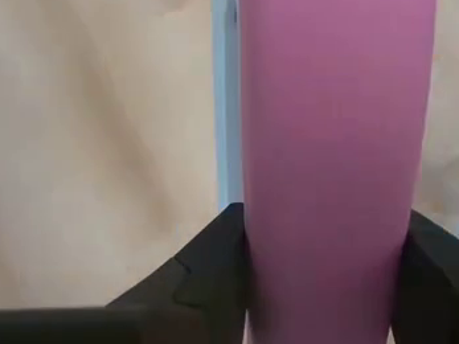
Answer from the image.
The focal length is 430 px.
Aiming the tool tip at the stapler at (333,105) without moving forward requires 1 mm right and 36 mm up.
